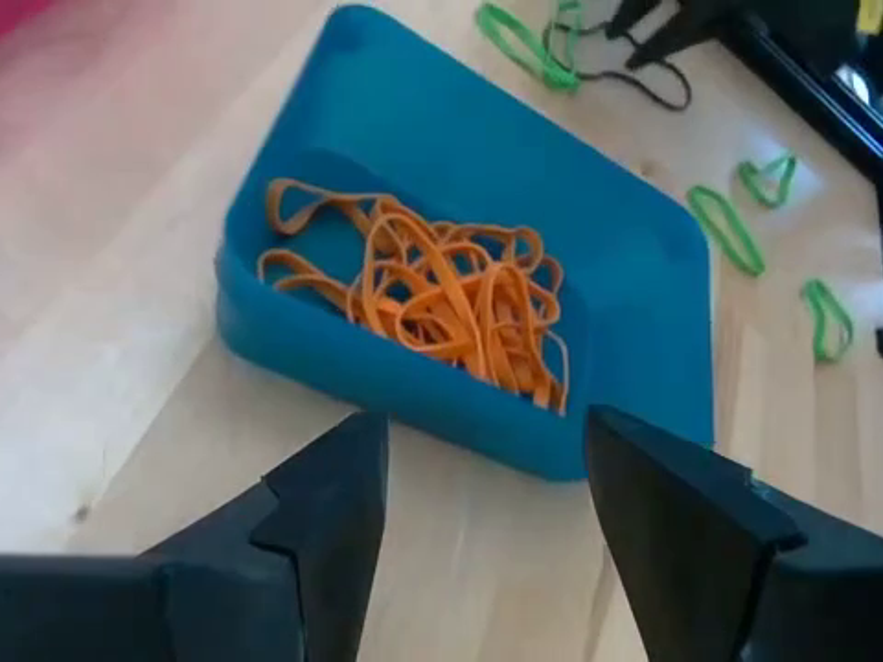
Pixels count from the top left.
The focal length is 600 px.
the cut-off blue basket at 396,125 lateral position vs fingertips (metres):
0.026 to the left
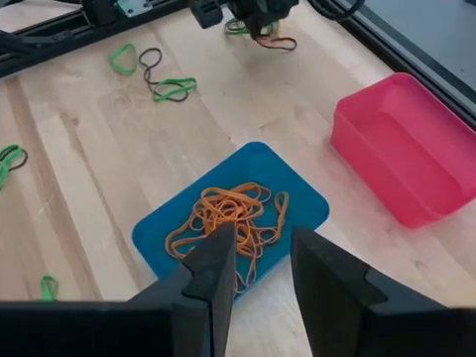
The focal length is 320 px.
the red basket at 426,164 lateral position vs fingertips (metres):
0.252 to the right
